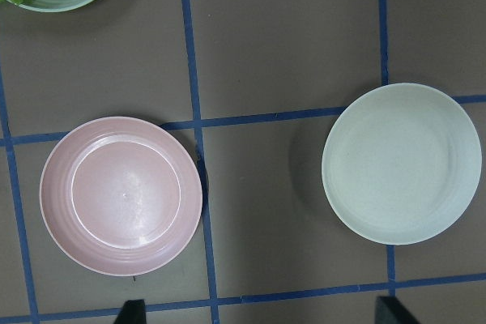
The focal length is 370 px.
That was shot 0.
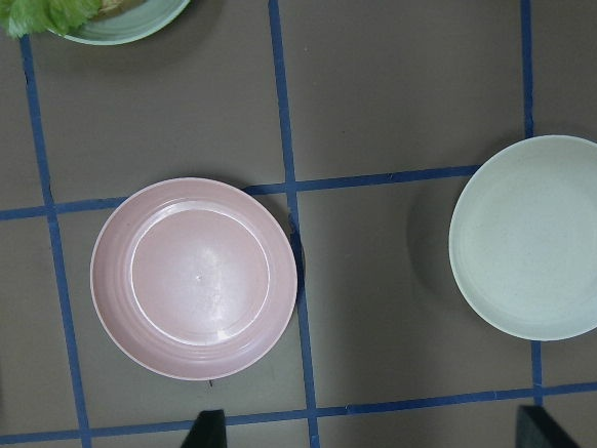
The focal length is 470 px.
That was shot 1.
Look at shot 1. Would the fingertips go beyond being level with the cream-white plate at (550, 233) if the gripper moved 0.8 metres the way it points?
Yes

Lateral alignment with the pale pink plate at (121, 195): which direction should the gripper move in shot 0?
Left

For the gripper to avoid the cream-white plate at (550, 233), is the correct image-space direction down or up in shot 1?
Down

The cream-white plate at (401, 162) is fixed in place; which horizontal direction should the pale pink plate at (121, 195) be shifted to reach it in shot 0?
Right

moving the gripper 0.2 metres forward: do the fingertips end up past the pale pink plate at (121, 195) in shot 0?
No

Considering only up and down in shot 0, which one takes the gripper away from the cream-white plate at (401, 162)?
Down

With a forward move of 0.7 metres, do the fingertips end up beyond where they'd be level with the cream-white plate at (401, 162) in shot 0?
Yes

